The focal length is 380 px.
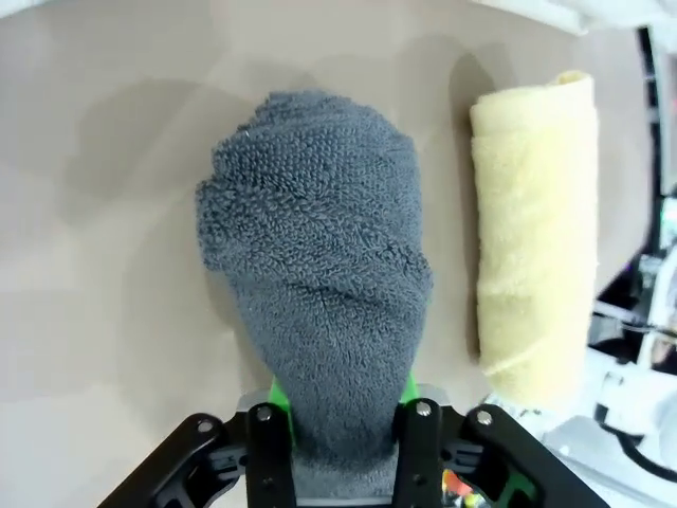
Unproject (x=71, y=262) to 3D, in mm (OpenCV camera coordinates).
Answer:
(-107, 1, 128)

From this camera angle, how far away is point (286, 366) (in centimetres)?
10.1

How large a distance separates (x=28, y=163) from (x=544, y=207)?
0.249 metres

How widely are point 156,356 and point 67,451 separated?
0.236 ft

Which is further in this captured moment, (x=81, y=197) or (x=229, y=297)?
(x=229, y=297)

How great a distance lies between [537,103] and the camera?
173 mm

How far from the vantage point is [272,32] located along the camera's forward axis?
0.498ft

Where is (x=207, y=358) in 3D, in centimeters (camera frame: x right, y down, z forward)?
(-6.1, 4.6, 16.8)

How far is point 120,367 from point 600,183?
485mm

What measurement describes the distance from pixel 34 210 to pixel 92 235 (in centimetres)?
2.8

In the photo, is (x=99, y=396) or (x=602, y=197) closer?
(x=99, y=396)

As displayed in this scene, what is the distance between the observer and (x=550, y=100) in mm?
171

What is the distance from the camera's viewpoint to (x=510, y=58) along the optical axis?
24.3cm

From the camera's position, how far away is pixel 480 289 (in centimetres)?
24.7

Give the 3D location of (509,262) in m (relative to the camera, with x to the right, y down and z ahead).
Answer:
(0.102, 0.002, 0.214)

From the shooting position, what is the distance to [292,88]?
0.538ft

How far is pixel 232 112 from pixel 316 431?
0.129 m

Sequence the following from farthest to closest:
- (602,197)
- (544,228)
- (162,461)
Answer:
(602,197) > (544,228) > (162,461)

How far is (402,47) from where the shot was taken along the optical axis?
0.624 ft

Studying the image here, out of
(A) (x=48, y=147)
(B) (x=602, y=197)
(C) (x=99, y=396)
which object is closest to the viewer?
(A) (x=48, y=147)

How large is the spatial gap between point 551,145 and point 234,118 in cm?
16.2

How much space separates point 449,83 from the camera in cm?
21.4
